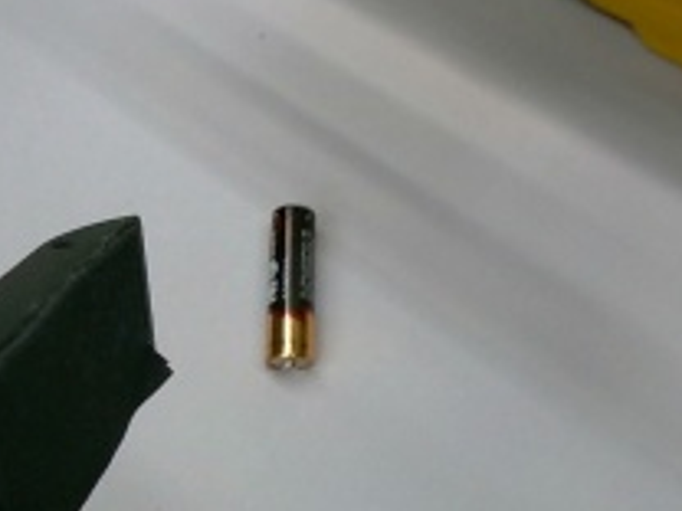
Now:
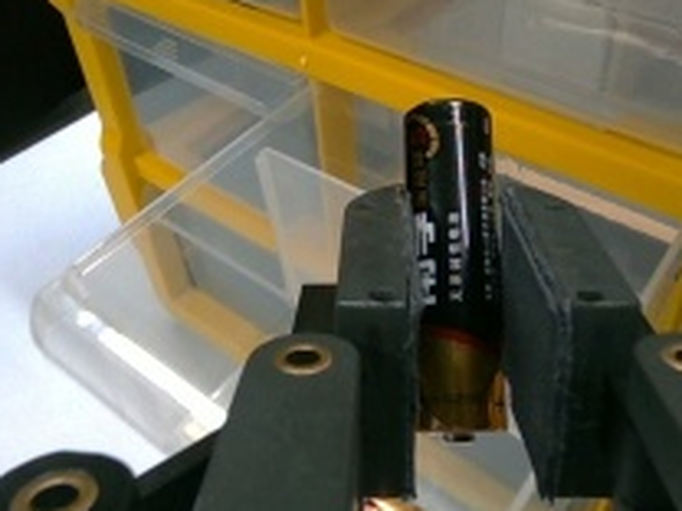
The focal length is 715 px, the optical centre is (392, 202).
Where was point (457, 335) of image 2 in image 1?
moved
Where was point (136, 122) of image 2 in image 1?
out of view
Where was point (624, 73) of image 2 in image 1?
out of view
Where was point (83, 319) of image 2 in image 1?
out of view
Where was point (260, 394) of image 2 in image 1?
on the gripper
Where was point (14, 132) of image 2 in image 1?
out of view
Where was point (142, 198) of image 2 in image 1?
out of view
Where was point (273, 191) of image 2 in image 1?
out of view
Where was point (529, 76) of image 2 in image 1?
out of view
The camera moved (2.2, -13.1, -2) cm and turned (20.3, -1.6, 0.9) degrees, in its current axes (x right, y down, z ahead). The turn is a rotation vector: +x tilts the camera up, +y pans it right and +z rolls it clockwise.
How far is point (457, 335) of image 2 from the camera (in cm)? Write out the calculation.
Match in image 1: it moved, so can't triangulate
Depth by eye ≈ 8.8 cm
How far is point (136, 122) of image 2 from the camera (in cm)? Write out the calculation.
Match in image 1: out of view, so can't triangulate
Depth by eye ≈ 32.1 cm
